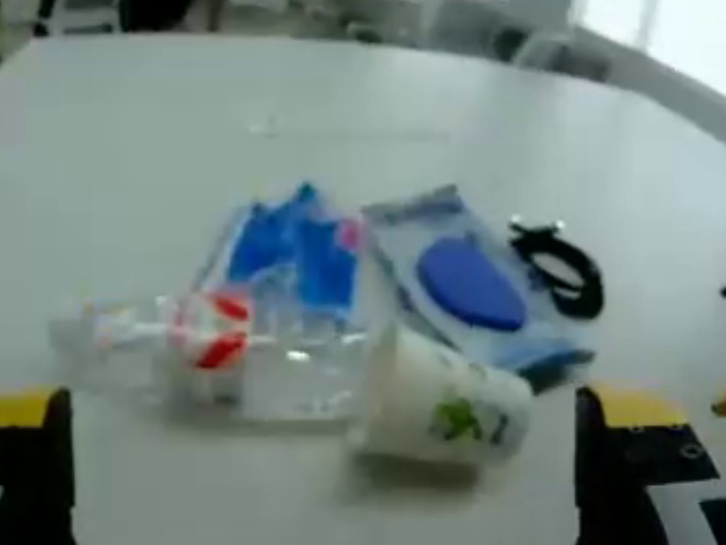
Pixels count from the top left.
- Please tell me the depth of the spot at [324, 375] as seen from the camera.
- I'd estimate 26.4 centimetres.
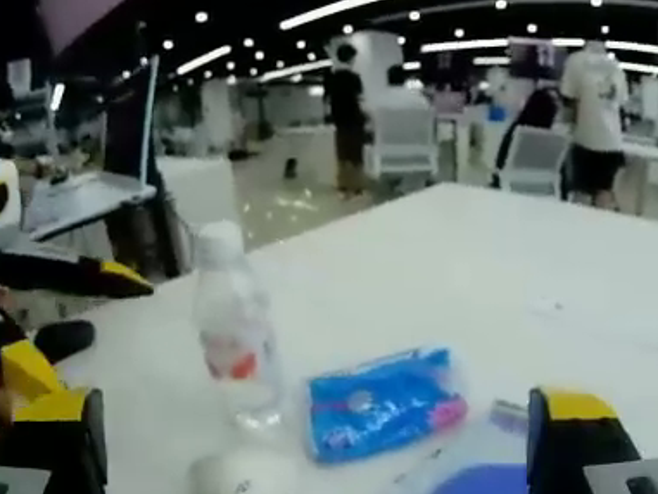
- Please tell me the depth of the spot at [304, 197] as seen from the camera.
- I'd estimate 425.8 centimetres.
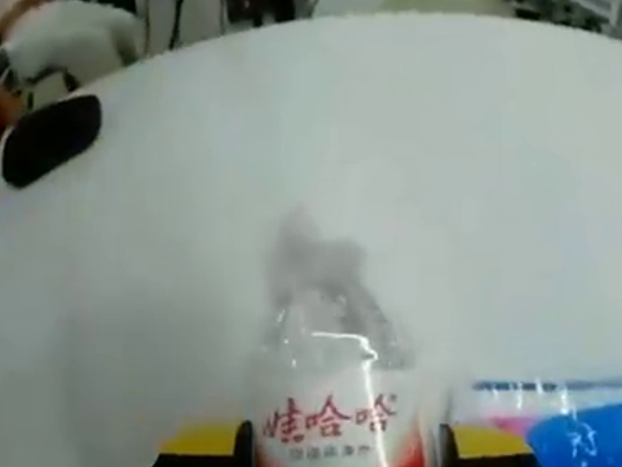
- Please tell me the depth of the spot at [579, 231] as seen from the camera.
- I'd estimate 16.9 centimetres.
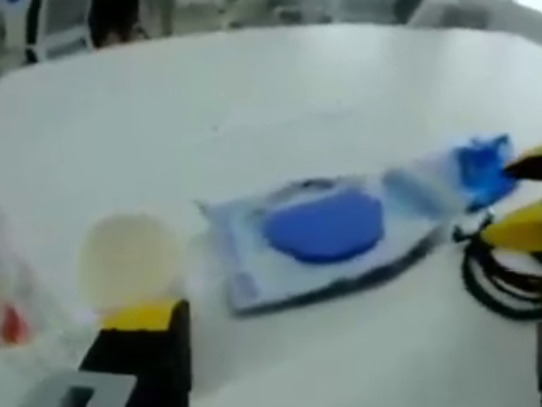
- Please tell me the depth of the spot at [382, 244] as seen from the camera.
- I'd estimate 27.7 centimetres.
